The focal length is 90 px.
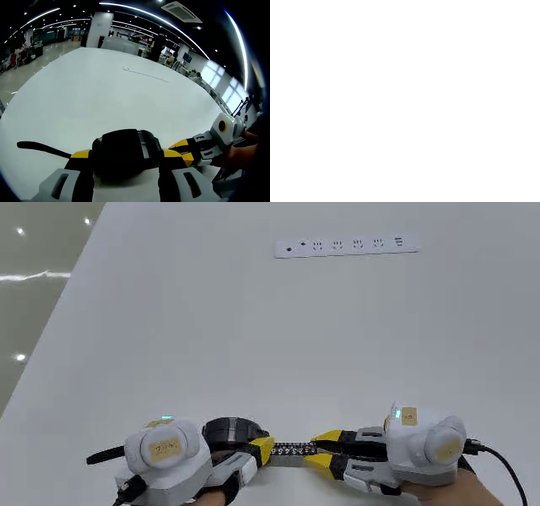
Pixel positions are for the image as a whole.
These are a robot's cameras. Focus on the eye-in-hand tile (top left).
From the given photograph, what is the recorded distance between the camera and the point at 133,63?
53.8 centimetres

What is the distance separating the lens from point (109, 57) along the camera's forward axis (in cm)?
52.6

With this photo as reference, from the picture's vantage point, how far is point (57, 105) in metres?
0.165

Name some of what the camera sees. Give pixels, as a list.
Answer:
- case (125, 154)

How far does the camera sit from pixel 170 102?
31.5 cm

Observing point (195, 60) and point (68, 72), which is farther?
point (195, 60)

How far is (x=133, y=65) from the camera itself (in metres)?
0.502

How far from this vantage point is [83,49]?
60.6cm

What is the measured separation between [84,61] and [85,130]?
402 millimetres

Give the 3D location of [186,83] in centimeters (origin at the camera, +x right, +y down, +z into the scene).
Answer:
(50.7, -20.3, 65.5)

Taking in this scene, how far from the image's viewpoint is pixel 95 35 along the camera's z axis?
347.2 cm

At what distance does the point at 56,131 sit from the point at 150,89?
12.87 inches

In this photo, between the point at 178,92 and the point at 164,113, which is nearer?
the point at 164,113

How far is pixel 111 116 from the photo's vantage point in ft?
0.641

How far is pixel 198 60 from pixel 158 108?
6.823 m

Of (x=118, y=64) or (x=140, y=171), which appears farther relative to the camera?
(x=118, y=64)

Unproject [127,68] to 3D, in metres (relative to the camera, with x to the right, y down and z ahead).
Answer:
(-0.009, -0.197, 0.434)

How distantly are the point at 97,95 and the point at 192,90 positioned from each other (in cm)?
70.2
